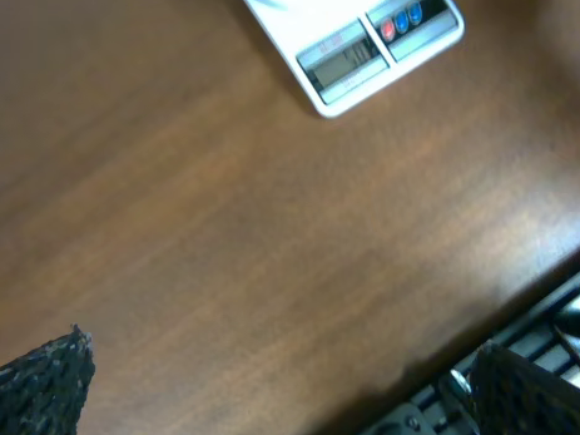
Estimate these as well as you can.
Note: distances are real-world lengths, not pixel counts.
(1) what is distance between the spot at pixel (x=74, y=186) and the spot at pixel (x=82, y=94)
Solution: 8.9 cm
(2) Tell me the distance between the camera and the spot at pixel (x=367, y=370).
Solution: 34.2 cm
(3) How far is the spot at pixel (x=123, y=162) located from the spot at pixel (x=450, y=15)?
Solution: 32.3 cm
